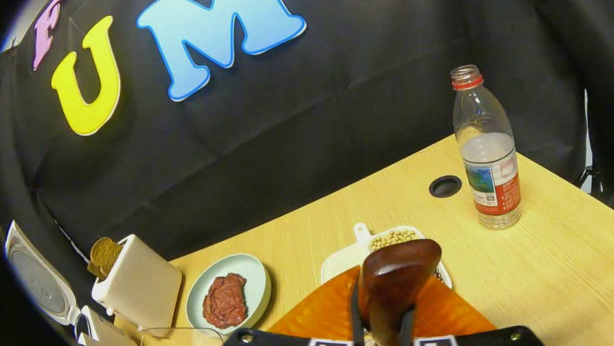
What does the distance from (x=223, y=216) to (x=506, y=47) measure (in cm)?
82.4

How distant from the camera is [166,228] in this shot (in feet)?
2.22

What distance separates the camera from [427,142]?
0.57 metres

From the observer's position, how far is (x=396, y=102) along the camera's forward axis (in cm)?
53.6

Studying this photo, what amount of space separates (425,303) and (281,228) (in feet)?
1.46

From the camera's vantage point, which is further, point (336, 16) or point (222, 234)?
point (222, 234)

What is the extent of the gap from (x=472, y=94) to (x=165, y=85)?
0.60 m

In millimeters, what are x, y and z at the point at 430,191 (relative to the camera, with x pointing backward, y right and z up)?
(-385, 190, -35)

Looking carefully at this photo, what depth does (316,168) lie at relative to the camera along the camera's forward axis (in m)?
0.61

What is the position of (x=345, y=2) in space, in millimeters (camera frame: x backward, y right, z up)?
(-449, 54, 399)

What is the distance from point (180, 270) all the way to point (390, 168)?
572mm

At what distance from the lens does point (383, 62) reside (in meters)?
0.50

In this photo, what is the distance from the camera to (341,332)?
3.22 inches

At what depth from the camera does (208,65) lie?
20.18 inches

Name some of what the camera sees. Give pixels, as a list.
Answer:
- divided dish (389,238)

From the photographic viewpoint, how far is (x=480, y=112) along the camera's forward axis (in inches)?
7.87

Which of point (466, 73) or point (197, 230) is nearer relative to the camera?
point (466, 73)

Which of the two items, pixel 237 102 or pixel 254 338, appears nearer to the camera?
pixel 254 338
